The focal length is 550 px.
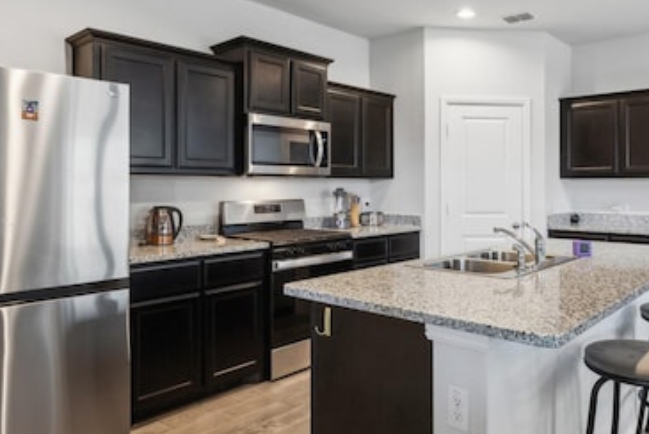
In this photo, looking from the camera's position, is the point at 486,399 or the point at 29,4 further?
the point at 29,4

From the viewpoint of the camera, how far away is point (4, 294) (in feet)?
8.19

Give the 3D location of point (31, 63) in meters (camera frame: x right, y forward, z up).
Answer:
(-1.63, 3.33, 0.88)

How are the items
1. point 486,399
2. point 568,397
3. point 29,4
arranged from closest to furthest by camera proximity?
point 486,399 → point 568,397 → point 29,4

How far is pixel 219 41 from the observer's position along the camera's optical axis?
4152 millimetres

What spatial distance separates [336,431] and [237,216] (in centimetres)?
233

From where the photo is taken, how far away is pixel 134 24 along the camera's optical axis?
371cm

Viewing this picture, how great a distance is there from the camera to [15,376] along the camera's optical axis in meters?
2.56

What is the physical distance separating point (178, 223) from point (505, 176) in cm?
285

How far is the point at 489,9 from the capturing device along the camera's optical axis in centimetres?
422

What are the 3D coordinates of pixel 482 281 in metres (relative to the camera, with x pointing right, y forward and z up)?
(0.63, 2.13, -0.26)

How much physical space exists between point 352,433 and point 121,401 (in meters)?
1.33

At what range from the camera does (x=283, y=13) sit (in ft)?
14.9

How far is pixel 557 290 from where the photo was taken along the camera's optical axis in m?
1.92

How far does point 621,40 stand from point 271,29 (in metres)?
3.33

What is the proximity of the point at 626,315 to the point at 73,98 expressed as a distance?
9.18 ft

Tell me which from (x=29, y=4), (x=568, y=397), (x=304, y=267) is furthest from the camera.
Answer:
(x=304, y=267)

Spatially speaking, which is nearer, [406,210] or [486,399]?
[486,399]

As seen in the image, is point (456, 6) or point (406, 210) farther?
point (406, 210)

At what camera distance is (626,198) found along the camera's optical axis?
495 centimetres

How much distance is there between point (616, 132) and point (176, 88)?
3769mm

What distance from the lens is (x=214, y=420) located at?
10.8ft

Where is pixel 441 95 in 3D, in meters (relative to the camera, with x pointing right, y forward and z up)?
(1.08, 4.87, 1.11)
